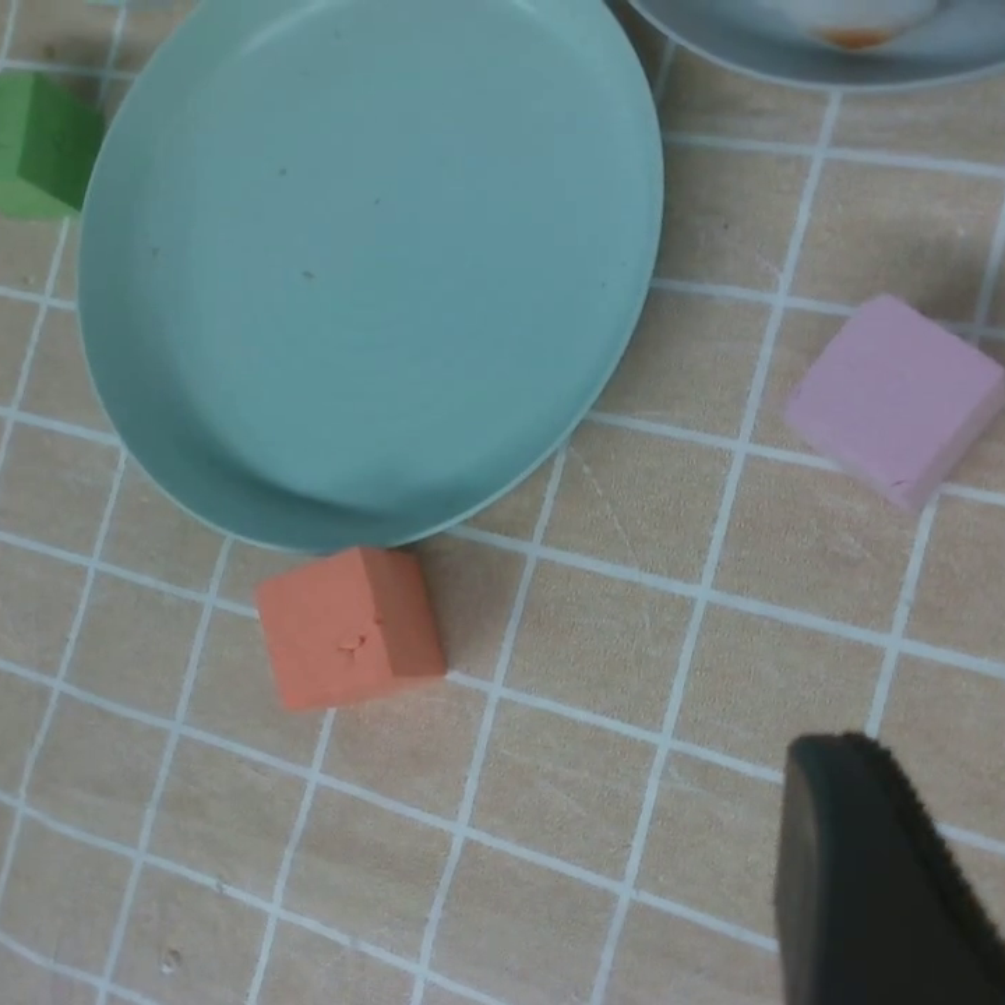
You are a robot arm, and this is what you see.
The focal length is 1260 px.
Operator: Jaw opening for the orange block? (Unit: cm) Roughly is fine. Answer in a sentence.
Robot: The orange block is approximately 5 cm in width.
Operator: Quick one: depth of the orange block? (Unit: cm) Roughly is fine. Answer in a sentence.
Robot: The distance between the lens and the orange block is 33 cm.
